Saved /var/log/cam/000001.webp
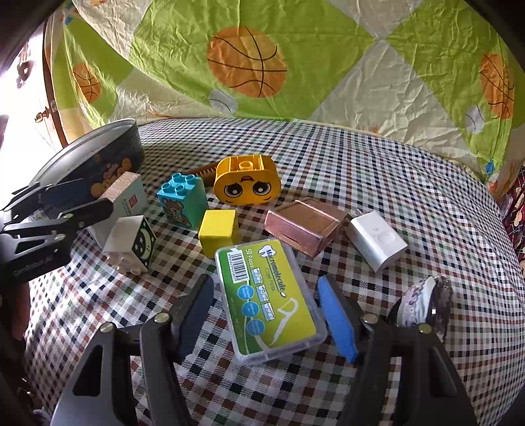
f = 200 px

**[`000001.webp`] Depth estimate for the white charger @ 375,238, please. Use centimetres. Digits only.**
14.4

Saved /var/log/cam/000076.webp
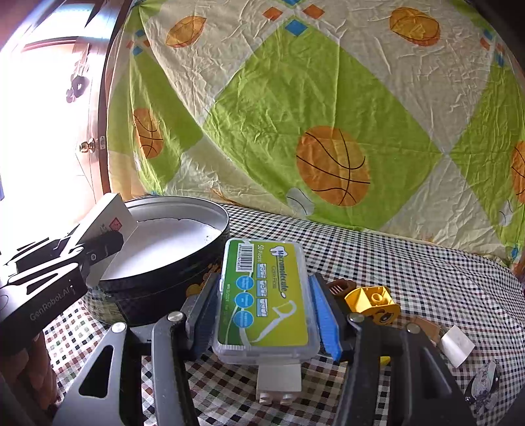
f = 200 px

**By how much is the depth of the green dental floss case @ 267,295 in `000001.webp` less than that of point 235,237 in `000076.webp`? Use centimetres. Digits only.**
25.6

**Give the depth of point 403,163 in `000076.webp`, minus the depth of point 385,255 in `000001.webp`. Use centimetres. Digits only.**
17.6

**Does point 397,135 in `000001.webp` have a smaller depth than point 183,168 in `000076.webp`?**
yes

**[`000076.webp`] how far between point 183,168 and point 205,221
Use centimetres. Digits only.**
23.6

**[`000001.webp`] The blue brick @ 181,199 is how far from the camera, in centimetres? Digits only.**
15.1

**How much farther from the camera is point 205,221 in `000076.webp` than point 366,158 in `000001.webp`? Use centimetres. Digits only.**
7.4

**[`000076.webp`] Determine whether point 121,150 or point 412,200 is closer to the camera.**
point 412,200

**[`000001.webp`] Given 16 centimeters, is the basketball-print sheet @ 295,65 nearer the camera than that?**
no

